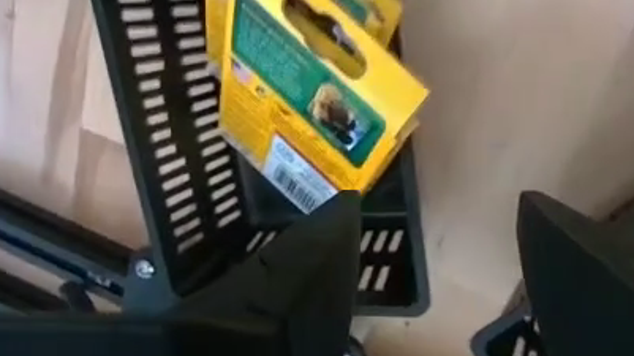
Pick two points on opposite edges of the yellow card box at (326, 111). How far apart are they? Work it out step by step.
Physical size ≈ 7.1 cm
Edges: (228, 21), (385, 166)
Size in the image = √((385 - 228)² + (166 - 21)²) = 214 px
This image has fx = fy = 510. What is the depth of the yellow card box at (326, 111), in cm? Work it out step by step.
Depth = focal length × physical size / size in the image = 510 × 7.1 / 214 = 16.9 cm
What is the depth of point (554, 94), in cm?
20.6
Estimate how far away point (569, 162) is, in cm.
21.2
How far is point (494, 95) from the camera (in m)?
0.21
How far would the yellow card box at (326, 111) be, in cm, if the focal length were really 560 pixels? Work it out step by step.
Depth = focal length × physical size / size in the image = 560 × 7.1 / 214 = 18.6 cm
